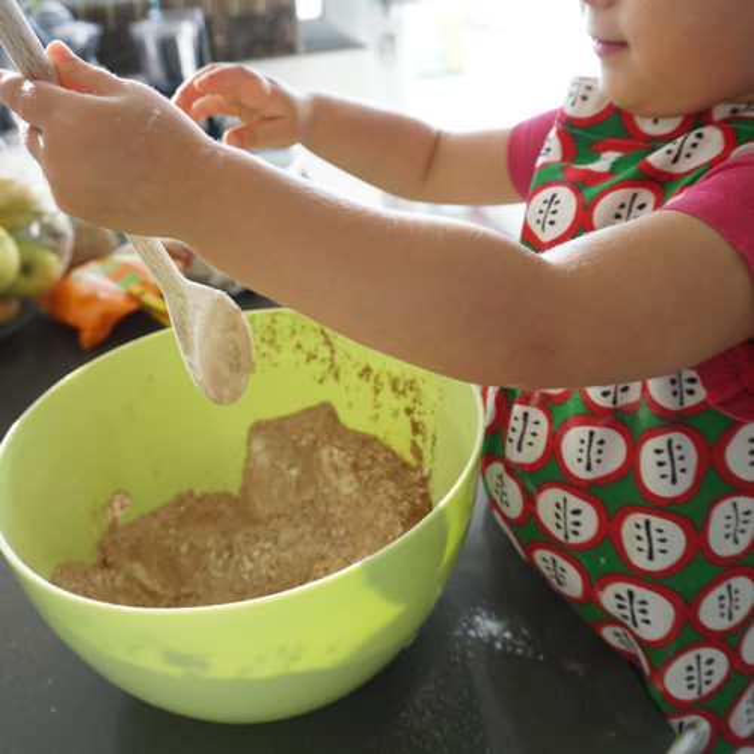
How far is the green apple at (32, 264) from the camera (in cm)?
90.0
